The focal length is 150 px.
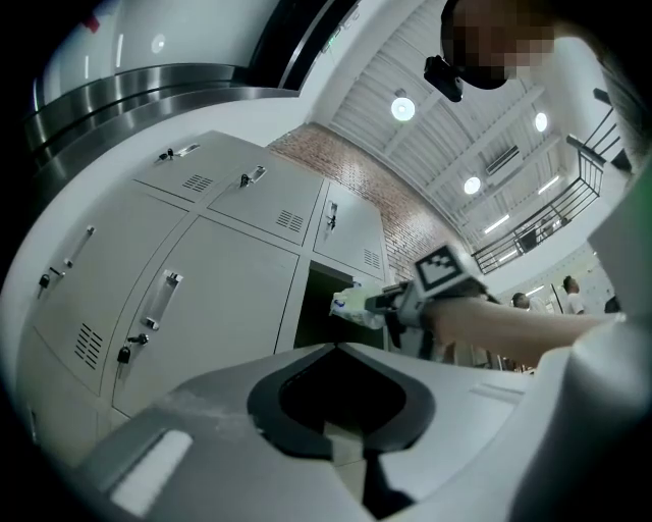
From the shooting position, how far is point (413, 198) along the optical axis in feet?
9.343

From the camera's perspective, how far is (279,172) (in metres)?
0.504

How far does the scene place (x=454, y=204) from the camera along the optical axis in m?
3.803

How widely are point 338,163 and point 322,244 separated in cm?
193.4

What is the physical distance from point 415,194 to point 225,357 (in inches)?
161.87

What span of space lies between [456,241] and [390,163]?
8.500ft

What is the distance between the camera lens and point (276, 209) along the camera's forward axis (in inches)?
16.17

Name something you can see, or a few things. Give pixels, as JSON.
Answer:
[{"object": "bag", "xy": [348, 303]}]

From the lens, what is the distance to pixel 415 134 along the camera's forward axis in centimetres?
277.0

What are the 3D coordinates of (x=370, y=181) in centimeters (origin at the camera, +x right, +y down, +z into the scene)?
(60.4, -117.1, 202.7)

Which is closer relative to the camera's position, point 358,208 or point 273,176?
point 273,176

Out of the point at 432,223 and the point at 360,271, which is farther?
the point at 432,223

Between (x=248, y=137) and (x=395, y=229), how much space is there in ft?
5.448

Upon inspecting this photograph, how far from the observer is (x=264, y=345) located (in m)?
0.240

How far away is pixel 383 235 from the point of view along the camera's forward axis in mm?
624

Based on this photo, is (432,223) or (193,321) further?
(432,223)

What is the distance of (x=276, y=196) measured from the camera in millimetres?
436

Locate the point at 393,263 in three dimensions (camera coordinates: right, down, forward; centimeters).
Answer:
(56.9, 0.4, 128.0)
